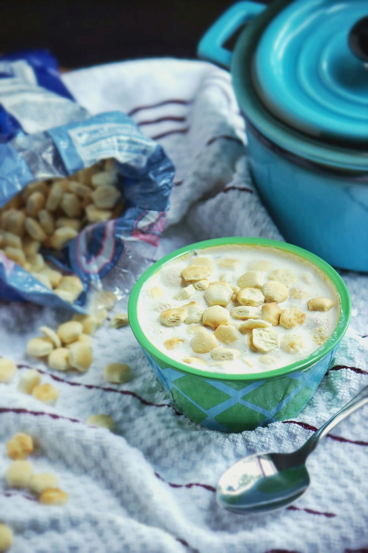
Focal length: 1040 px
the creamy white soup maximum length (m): 0.107
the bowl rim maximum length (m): 0.117
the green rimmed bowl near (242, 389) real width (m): 0.098
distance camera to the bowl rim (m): 0.514
